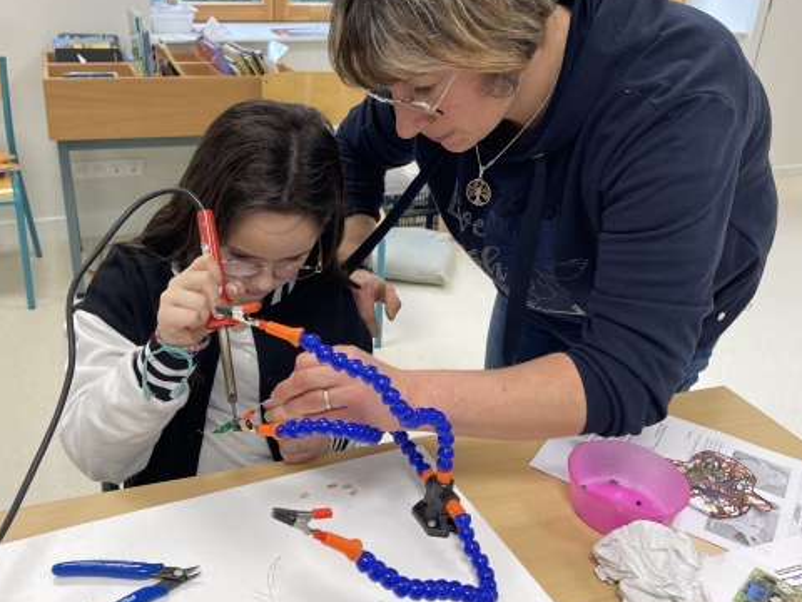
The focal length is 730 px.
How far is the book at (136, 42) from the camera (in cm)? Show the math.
Edges: (134, 9), (141, 75)
Real size ≈ 25.1 cm
Size in pixels = √((141 - 134)² + (75 - 9)²) = 66 px
Depth = focal length × real size / size in pixels = 730 × 25.1 / 66 = 277.6 cm
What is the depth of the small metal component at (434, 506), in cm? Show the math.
Edges: (434, 476), (434, 536)
Real size ≈ 7.0 cm
Size in pixels = 536 - 476 = 60 px
Depth = focal length × real size / size in pixels = 730 × 7.0 / 60 = 85.2 cm
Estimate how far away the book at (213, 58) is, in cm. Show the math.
Edges: (197, 38), (235, 75)
Real size ≈ 20.4 cm
Size in pixels = √((235 - 197)² + (75 - 38)²) = 53 px
Depth = focal length × real size / size in pixels = 730 × 20.4 / 53 = 281.0 cm
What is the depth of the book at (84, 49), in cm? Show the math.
Edges: (53, 48), (120, 48)
Real size ≈ 26.2 cm
Size in pixels = 120 - 53 = 67 px
Depth = focal length × real size / size in pixels = 730 × 26.2 / 67 = 285.5 cm
